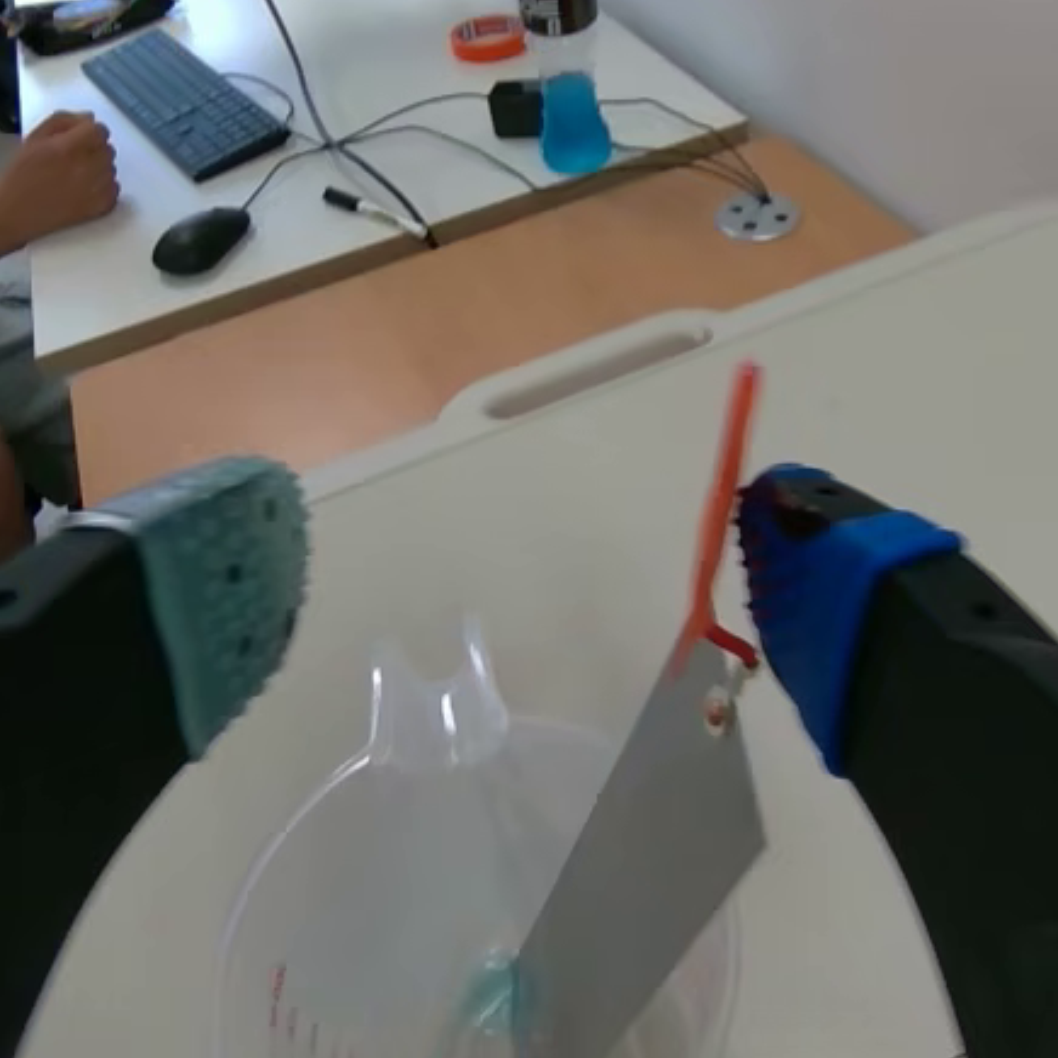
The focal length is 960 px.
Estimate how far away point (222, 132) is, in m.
1.003
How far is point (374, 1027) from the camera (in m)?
0.213
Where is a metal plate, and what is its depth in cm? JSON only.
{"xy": [751, 217], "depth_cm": 83.4}
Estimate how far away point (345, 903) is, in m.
0.196
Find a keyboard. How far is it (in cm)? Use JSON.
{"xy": [195, 117], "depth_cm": 103.2}
